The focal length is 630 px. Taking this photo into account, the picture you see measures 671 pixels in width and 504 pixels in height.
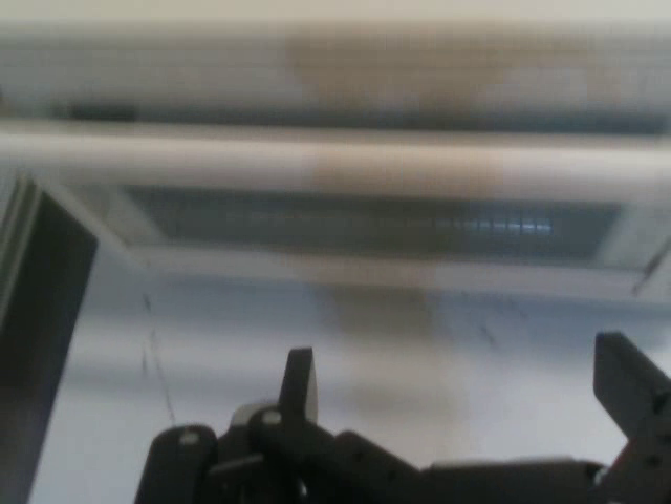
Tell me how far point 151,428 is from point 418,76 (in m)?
0.38

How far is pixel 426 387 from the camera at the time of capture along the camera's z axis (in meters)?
0.51

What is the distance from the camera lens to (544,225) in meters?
0.51

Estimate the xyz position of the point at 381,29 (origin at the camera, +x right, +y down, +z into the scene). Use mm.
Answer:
(19, -92, 264)

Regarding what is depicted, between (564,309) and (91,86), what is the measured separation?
0.40 m

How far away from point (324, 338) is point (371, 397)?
0.207ft

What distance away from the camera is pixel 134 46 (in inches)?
11.36

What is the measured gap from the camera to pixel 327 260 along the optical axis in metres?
0.54

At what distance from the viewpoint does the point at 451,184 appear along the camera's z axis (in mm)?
276

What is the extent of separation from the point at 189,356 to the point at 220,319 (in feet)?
0.13

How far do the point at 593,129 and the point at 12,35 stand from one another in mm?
271

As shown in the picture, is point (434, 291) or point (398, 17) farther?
point (434, 291)

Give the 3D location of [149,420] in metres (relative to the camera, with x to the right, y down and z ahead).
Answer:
(-0.154, 0.140, 0.526)

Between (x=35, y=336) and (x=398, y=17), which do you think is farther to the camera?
(x=35, y=336)

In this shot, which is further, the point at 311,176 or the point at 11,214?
the point at 11,214

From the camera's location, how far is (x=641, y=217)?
423mm

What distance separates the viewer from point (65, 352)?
55.8 cm

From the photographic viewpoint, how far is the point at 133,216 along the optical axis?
485mm

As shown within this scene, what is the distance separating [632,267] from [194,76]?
34.7 cm

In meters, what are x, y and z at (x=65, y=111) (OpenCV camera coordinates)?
(-0.143, -0.074, 0.338)

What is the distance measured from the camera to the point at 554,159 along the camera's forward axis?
272mm
